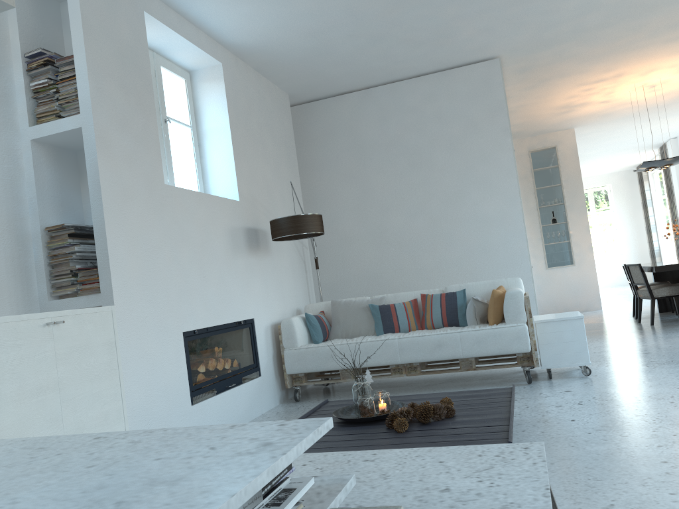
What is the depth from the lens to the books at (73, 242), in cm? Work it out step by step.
Edge pixels: (47, 243), (94, 240)
Physical span parallel to the image plane ≈ 29.2 cm
Apparent span = √((94 − 47)² + (243 − 240)²) = 47 px
Focal length ≈ 590 px
Distance = focal length × physical span ÷ apparent span = 590 × 29.2 ÷ 47 = 366.6 cm
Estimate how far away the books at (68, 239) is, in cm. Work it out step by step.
Edge pixels: (48, 240), (94, 240)
Physical span parallel to the image plane ≈ 28.3 cm
Apparent span = 94 − 48 = 46 px
Distance = focal length × physical span ÷ apparent span = 590 × 28.3 ÷ 46 = 363.0 cm
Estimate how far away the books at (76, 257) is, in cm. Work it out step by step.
Edge pixels: (51, 259), (96, 258)
Physical span parallel to the image plane ≈ 27.8 cm
Apparent span = √((96 − 51)² + (259 − 258)²) = 45 px
Distance = focal length × physical span ÷ apparent span = 590 × 27.8 ÷ 45 = 364.5 cm
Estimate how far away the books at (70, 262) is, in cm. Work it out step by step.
Edge pixels: (48, 263), (96, 264)
Physical span parallel to the image plane ≈ 29.6 cm
Apparent span = √((96 − 48)² + (264 − 263)²) = 48 px
Distance = focal length × physical span ÷ apparent span = 590 × 29.6 ÷ 48 = 363.8 cm
